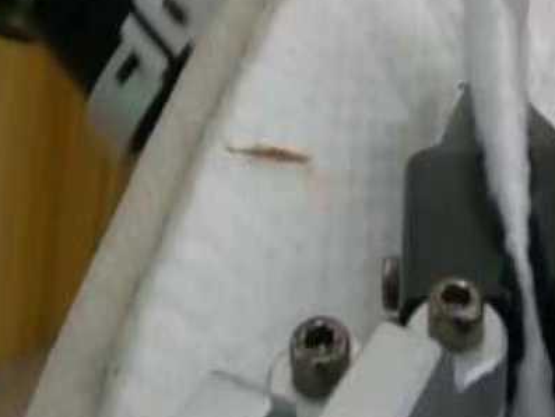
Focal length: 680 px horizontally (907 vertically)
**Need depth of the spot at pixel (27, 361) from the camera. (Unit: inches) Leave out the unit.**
31.8

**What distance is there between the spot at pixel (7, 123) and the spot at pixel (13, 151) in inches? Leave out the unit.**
0.9

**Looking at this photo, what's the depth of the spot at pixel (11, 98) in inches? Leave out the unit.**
28.1

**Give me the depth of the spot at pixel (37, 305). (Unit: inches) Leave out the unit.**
32.5

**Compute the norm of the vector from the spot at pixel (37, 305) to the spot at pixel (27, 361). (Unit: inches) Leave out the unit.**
1.8

